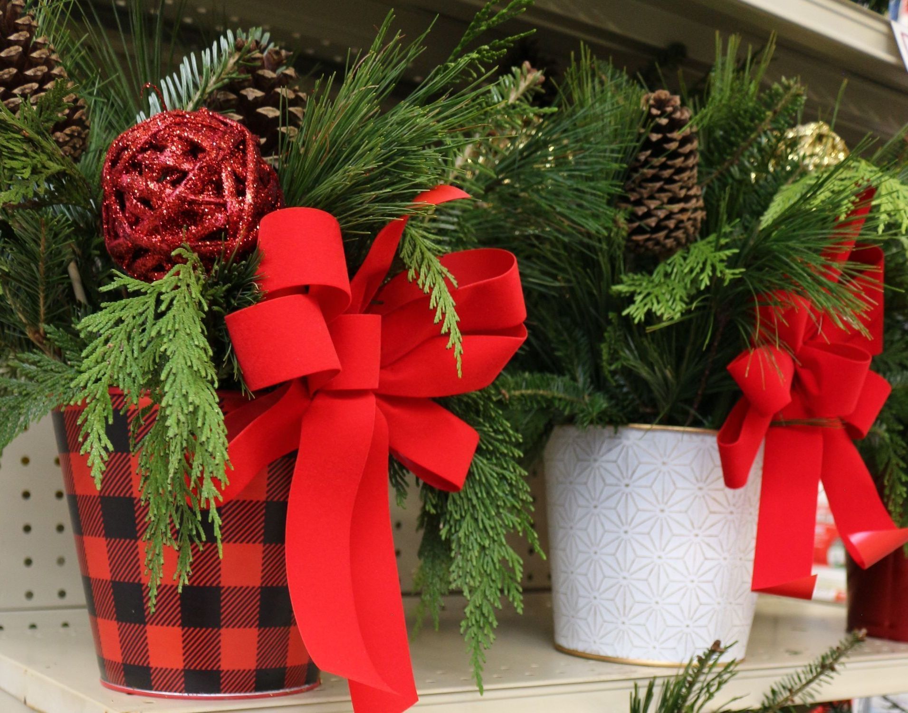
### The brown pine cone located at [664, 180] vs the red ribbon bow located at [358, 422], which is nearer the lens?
the red ribbon bow

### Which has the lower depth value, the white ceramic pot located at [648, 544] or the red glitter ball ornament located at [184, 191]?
the red glitter ball ornament

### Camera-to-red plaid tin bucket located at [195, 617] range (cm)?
around 75.5 cm

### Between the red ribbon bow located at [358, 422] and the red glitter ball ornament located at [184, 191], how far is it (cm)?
around 15.7 cm

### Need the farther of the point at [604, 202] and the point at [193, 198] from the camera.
the point at [604, 202]

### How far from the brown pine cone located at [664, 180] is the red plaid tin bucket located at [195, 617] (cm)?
around 43.2 cm

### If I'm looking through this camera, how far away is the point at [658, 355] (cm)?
around 95.6 cm

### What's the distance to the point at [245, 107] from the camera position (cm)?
around 82.4 cm

